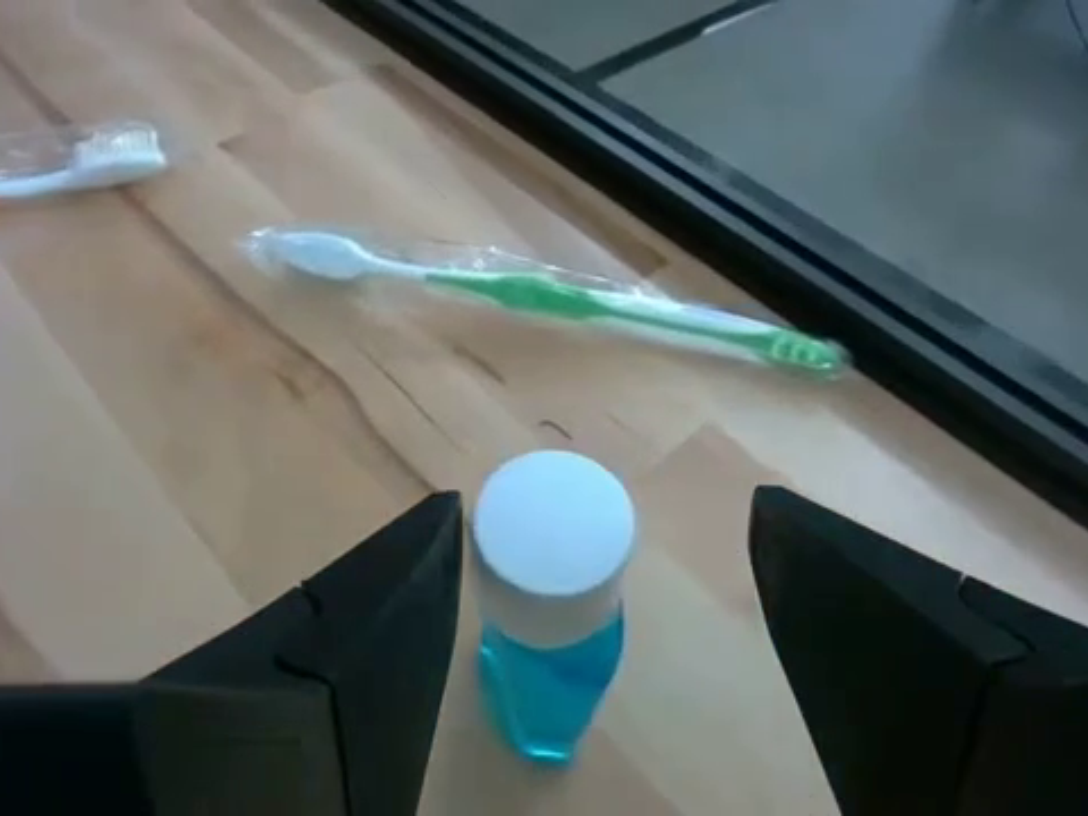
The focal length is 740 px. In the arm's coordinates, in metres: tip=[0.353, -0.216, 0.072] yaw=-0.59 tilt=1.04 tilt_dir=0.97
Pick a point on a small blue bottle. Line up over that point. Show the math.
Small blue bottle: at (551, 599)
Where the gripper would land: (622, 530)
Gap right in the picture ≈ -0.011 m
Gap up in the picture ≈ -0.014 m
Picture right, in the arm's axes = (cos(yaw), sin(yaw)) = (cos(-0.59), sin(-0.59)) = (0.831, -0.556)
Picture up, in the arm's axes = (-sin(yaw), cos(yaw)) = (0.556, 0.831)
Move = gap right × picture right + gap up × picture up = -0.011 × (0.831, -0.556) + (-0.014) × (0.556, 0.831) = (-0.017, -0.006) m
New position = tip + move = (0.353, -0.216) + (-0.017, -0.006) = (0.336, -0.222) m
Distance to move = √((-0.017)² + (-0.006)²) = 0.018 m
Lined up already (within 0.02 m)? 0.018 < 0.02, so yes
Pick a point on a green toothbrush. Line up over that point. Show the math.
Green toothbrush: at (556, 291)
Where the gripper would land: (622, 530)
Gap right in the picture ≈ -0.008 m
Gap up in the picture ≈ 0.121 m
Picture right, in the arm's axes = (cos(yaw), sin(yaw)) = (cos(-0.59), sin(-0.59)) = (0.831, -0.556)
Picture up, in the arm's axes = (-sin(yaw), cos(yaw)) = (0.556, 0.831)
Move = gap right × picture right + gap up × picture up = -0.008 × (0.831, -0.556) + 0.121 × (0.556, 0.831) = (0.061, 0.105) m
New position = tip + move = (0.353, -0.216) + (0.061, 0.105) = (0.414, -0.111) m
Distance to move = √(0.061² + 0.105²) = 0.121 m
Lined up already (within 0.02 m)? 0.121 ≥ 0.02, so no
